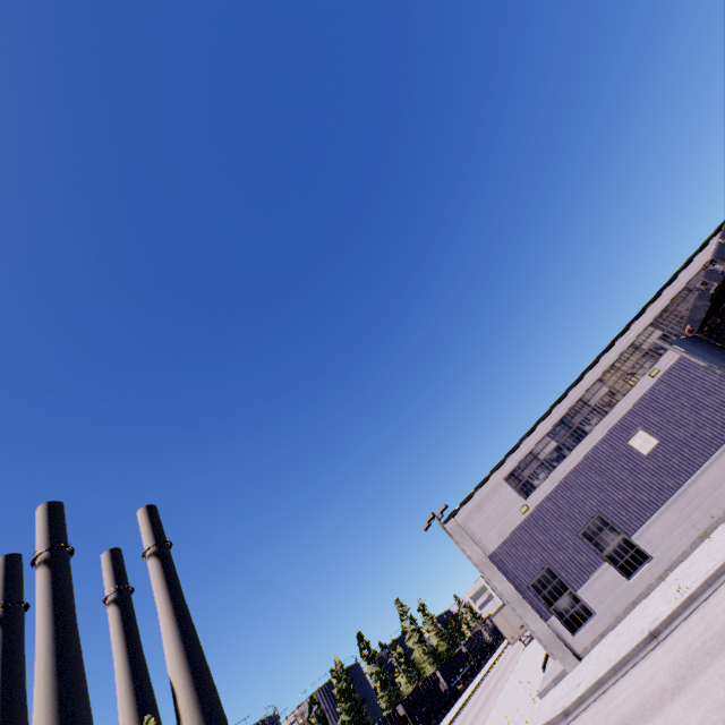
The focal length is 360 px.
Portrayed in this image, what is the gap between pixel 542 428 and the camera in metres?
19.8

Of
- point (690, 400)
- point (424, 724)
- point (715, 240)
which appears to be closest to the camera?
point (690, 400)

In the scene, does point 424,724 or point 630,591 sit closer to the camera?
point 630,591

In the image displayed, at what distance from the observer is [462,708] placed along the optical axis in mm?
39969

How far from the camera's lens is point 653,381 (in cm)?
1805

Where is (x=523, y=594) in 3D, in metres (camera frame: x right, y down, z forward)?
(7.88, 11.31, 17.70)

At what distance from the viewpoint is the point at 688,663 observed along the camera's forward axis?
30.0 feet

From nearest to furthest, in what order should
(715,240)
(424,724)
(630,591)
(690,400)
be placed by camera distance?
(630,591) → (690,400) → (715,240) → (424,724)

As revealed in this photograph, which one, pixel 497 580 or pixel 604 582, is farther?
pixel 497 580

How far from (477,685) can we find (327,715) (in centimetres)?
2788

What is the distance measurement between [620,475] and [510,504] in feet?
17.5

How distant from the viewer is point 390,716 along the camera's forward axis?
41.8 m

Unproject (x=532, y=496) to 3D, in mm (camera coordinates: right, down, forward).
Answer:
(8907, 7013, 18938)

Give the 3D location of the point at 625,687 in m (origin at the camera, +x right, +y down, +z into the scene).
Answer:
(7.98, 9.83, 10.98)

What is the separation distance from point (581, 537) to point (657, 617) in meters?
5.13

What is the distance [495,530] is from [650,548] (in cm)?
656

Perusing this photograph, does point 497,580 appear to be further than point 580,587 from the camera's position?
Yes

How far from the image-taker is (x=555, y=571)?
1734cm

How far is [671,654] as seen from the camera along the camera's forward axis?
10.3 meters

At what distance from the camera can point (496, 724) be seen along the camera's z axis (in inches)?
768

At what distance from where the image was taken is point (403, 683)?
66.2 metres

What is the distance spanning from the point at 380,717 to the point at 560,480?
68.3 metres

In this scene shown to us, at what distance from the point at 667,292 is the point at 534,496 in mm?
12805
